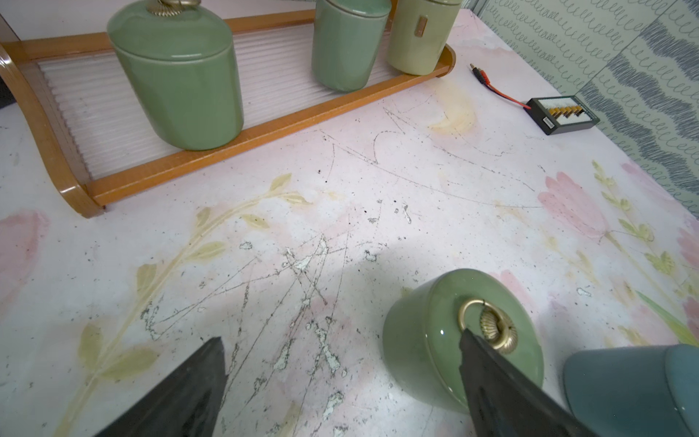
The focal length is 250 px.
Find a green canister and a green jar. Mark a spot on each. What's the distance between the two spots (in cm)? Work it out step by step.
Green canister: pixel (423, 20), depth ≈ 30.3 cm
Green jar: pixel (171, 41), depth ≈ 15.4 cm
Gap in the image plane ≈ 24.0 cm
Depth gap = 30.3 − 15.4 = 14.9 cm
Total distance = √(gap in the image plane² + depth gap²) = √(24.0² + 14.9²) = 28.2 cm
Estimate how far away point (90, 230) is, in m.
0.185
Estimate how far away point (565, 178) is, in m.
0.372
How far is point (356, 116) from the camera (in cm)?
32.2
